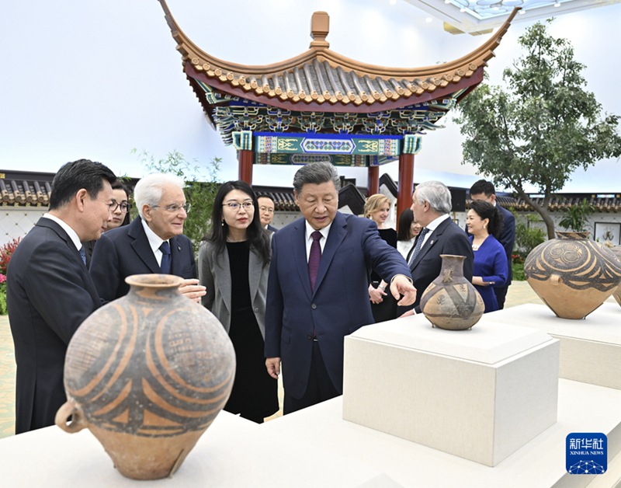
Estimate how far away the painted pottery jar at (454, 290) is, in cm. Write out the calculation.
Edge pixels: (451, 254), (451, 330)
Physical size: about 25.6 cm
Apparent size = 330 - 254 = 76 px
Focal length: about 560 px
Distance = focal length * physical size / apparent size = 560 * 25.6 / 76 = 188.6 cm
